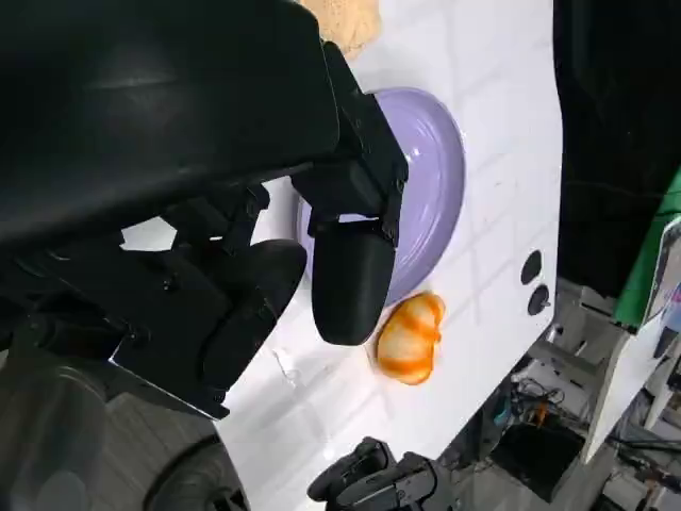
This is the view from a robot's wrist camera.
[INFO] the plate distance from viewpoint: 42.1 centimetres
